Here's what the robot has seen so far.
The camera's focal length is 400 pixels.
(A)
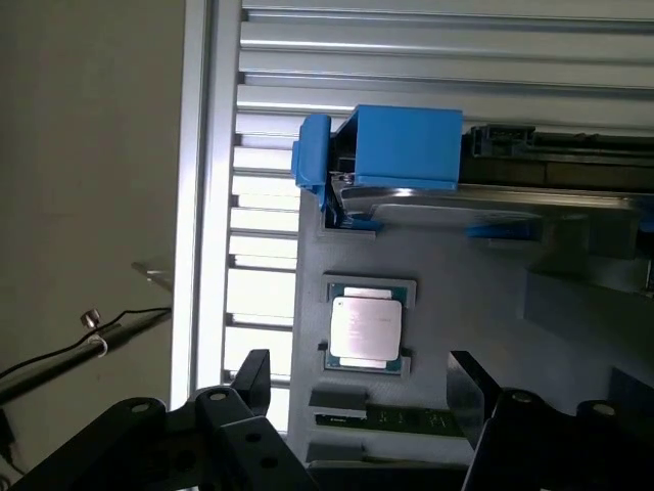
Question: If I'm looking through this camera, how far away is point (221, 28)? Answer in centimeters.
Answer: approx. 26.0 centimetres

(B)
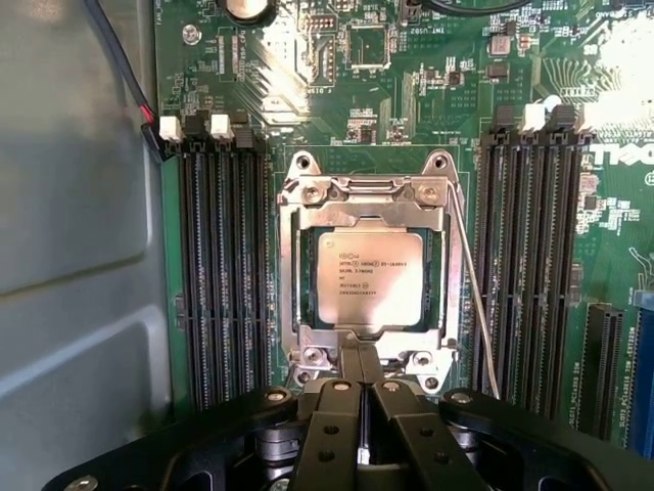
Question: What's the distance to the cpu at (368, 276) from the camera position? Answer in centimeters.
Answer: approx. 16.3 centimetres

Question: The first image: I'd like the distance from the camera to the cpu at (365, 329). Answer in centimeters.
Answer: approx. 24.3 centimetres

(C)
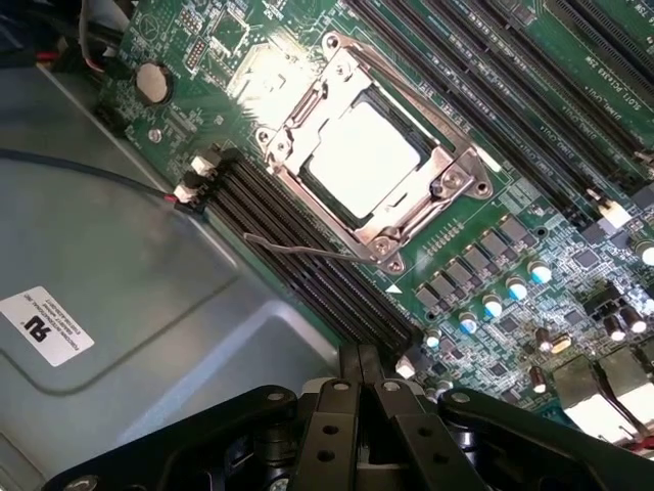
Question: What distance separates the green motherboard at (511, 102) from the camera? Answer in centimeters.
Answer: approx. 16.4 centimetres

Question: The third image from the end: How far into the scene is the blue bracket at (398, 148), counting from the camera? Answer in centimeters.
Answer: approx. 9.9 centimetres

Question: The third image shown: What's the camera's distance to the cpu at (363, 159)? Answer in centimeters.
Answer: approx. 18.5 centimetres

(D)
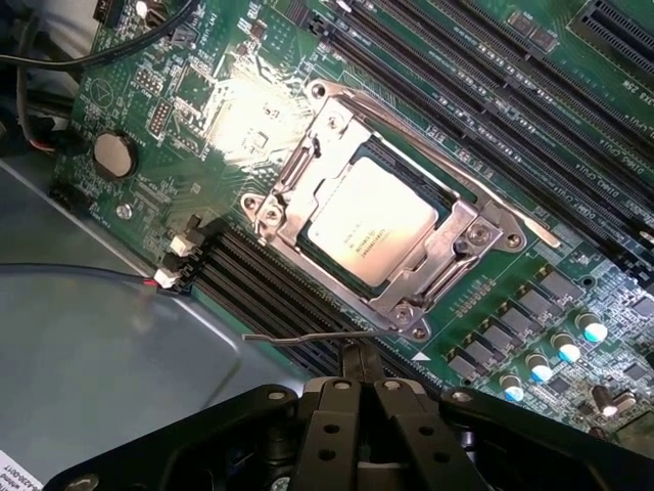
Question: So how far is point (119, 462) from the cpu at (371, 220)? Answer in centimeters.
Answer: approx. 11.3 centimetres

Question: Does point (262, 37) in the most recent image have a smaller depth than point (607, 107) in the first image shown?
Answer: yes

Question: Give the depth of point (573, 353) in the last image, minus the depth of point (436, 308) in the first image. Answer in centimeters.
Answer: -10.0 centimetres

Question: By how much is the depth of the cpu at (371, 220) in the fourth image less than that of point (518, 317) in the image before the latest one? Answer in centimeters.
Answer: 3.5 centimetres

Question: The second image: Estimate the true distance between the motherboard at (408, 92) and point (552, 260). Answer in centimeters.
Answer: approx. 9.0 centimetres

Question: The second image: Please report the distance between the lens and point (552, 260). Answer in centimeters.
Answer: approx. 16.3 centimetres

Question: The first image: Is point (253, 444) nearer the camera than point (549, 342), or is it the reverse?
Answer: point (253, 444)

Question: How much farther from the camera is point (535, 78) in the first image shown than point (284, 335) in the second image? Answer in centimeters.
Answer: 7.1 centimetres

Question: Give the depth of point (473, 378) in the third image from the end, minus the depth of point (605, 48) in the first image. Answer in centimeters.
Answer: -7.1 centimetres

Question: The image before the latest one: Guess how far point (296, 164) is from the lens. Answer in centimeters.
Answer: approx. 19.8 centimetres

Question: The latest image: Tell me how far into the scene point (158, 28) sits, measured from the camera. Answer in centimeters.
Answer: approx. 14.2 centimetres

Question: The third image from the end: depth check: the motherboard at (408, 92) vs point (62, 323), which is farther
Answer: the motherboard at (408, 92)

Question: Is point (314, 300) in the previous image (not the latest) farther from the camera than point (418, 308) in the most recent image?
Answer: yes

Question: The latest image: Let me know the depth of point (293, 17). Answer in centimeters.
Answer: approx. 13.1 centimetres

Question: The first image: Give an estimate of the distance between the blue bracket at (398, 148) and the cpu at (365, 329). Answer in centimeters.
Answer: approx. 16.2 centimetres

